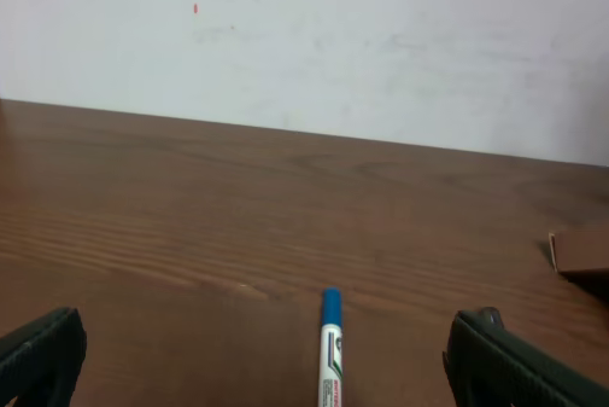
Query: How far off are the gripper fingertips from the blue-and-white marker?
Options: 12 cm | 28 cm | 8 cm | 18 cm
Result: 18 cm
